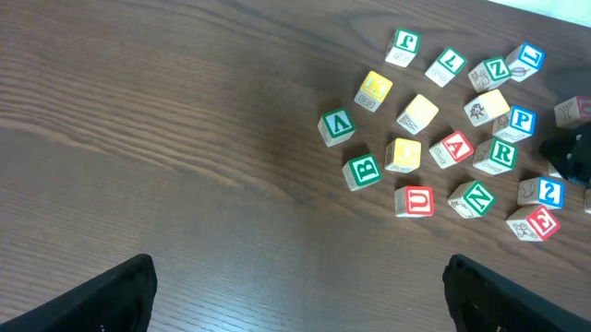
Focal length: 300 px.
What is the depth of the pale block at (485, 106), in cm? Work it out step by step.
Physical span ≈ 3.2 cm
Edges: (480, 96), (493, 119)
Apparent span = √((493 - 480)² + (119 - 96)²) = 26 px
Distance from the camera = focal length × physical span / apparent span = 300 × 3.2 / 26 = 36.9 cm
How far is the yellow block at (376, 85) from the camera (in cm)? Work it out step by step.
Physical span ≈ 3.0 cm
Edges: (364, 79), (387, 92)
Apparent span = √((387 - 364)² + (92 - 79)²) = 26 px
Distance from the camera = focal length × physical span / apparent span = 300 × 3.0 / 26 = 34.6 cm
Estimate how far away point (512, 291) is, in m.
0.07
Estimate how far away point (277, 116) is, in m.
0.36
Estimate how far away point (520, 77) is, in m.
0.39
